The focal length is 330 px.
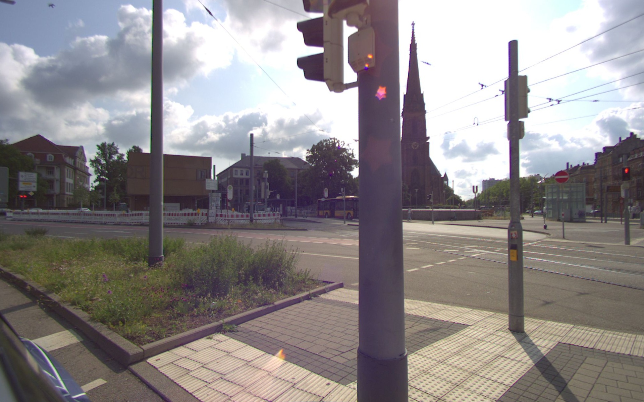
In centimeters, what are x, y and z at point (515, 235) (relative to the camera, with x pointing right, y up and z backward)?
(1047, -181, -1762)

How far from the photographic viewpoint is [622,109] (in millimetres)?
3524

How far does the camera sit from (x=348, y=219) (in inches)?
1464

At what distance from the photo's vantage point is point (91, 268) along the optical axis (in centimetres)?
656

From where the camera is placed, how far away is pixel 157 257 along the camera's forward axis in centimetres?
754

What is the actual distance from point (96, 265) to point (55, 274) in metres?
1.38

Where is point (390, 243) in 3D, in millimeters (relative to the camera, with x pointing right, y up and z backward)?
(3073, -1748, -13969)

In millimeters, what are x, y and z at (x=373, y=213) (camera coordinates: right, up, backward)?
(6317, -1503, -37255)

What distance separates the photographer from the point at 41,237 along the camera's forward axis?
14540mm

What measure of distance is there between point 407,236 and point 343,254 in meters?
7.85

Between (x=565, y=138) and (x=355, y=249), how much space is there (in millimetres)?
10478

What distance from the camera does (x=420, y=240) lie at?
1525 centimetres

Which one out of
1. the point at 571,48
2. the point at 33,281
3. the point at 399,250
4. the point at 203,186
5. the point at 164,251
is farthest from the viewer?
the point at 203,186

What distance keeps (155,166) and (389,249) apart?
3365 cm

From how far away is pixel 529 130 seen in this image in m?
1.56

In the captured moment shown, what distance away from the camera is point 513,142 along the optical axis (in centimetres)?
163

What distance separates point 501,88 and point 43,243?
15.5 meters

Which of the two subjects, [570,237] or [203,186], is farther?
[203,186]

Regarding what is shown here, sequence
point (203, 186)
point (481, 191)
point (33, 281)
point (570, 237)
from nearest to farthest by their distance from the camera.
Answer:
point (33, 281)
point (570, 237)
point (203, 186)
point (481, 191)

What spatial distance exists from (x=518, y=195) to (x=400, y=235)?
17.1 m

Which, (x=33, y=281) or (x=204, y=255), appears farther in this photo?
(x=204, y=255)

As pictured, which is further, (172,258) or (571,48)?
(172,258)

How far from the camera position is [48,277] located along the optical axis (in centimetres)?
585
